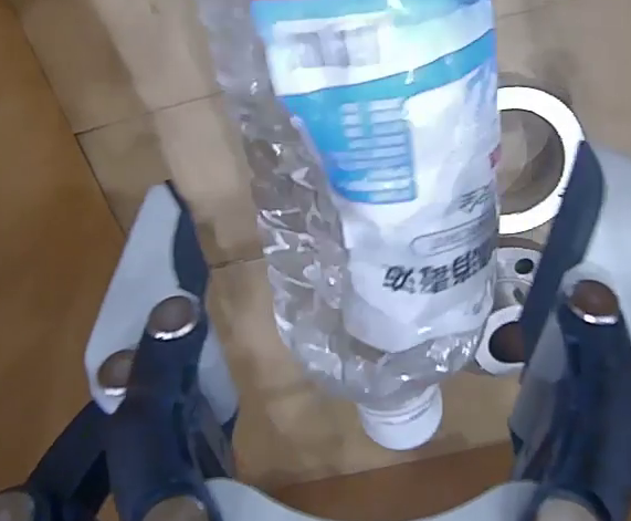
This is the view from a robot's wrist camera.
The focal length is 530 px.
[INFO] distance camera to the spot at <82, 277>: 18.1 cm
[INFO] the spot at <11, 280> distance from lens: 15.5 cm
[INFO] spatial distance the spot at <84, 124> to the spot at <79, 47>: 2.6 cm
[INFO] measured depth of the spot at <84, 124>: 18.3 cm
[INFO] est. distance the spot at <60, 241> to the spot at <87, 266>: 1.3 cm
